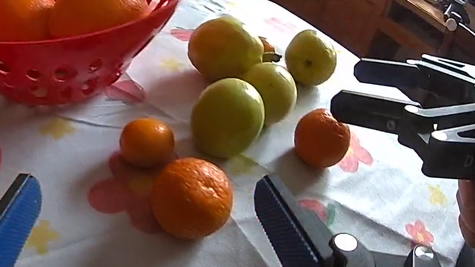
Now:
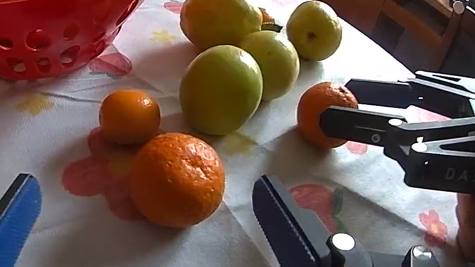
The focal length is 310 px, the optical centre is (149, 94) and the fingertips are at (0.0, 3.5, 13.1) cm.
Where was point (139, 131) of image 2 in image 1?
[155, 155]
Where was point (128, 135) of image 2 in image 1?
[146, 159]
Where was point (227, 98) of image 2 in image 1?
[232, 123]
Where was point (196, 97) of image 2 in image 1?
[205, 122]
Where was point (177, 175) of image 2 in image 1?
[193, 194]
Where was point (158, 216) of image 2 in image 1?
[175, 229]
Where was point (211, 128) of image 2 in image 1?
[218, 151]
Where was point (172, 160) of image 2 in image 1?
[190, 182]
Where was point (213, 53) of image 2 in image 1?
[221, 86]
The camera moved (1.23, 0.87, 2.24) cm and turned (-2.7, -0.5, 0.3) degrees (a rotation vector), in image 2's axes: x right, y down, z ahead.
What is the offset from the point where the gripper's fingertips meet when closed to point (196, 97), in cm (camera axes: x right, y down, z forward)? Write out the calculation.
In image 1: (205, 122)
Lens distortion: too large to triangulate
Depth by eye ≈ 17.6 cm
Right of the camera = (x - centre x) · depth / focal length = (196 - 149) · 17.6 / 310 = 2.7 cm
Down from the camera = (y - centre y) · depth / focal length = (97 - 94) · 17.6 / 310 = 0.2 cm
Offset = (right, down, depth) - fingertips = (2.7, 0.2, 17.6) - (0.0, 3.5, 13.1) = (2.7, -3.3, 4.5) cm
Between the fingers? no
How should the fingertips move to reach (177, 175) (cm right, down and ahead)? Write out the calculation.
In image 1: (193, 194)
Lens distortion: too large to triangulate
Depth by eye ≈ 12.6 cm
Right of the camera = (x - centre x) · depth / focal length = (177 - 149) · 12.6 / 310 = 1.1 cm
Down from the camera = (y - centre y) · depth / focal length = (175 - 94) · 12.6 / 310 = 3.3 cm
Offset = (right, down, depth) - fingertips = (1.1, 3.3, 12.6) - (0.0, 3.5, 13.1) = (1.1, -0.2, -0.5) cm
Between the fingers? yes
